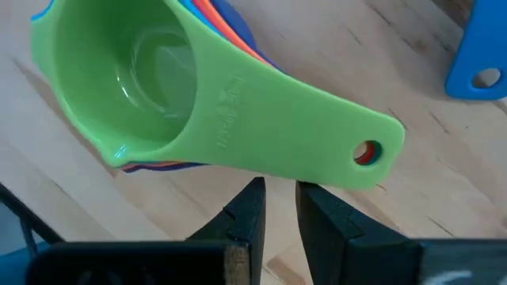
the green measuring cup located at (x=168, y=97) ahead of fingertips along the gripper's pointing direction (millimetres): 28
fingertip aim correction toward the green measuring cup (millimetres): 54 to the left; 33 up
